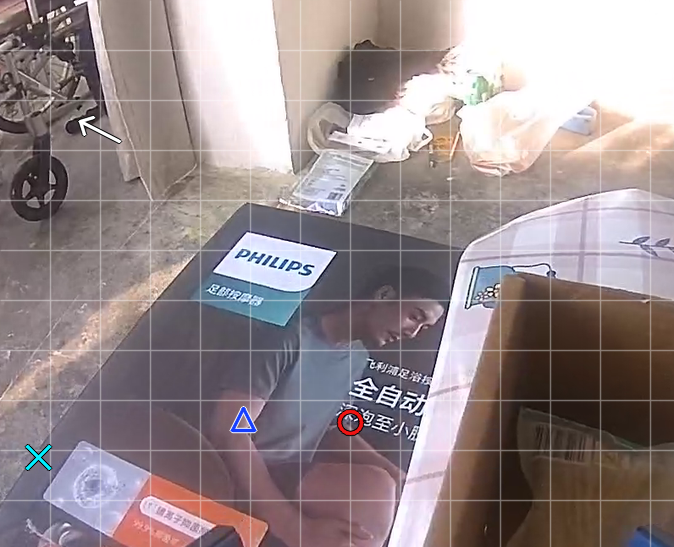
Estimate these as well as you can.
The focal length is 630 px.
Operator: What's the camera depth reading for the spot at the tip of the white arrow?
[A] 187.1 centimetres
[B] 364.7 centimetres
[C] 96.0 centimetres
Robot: A
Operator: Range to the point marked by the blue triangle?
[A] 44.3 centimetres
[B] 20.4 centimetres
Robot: A
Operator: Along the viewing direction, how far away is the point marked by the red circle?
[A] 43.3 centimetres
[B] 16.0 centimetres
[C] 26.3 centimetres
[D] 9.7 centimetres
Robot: A
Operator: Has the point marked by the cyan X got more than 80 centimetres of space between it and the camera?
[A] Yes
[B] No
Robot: B
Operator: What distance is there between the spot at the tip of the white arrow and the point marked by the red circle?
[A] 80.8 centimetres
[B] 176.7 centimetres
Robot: B
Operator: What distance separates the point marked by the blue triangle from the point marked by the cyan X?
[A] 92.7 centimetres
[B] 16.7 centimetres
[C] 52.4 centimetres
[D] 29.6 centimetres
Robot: B
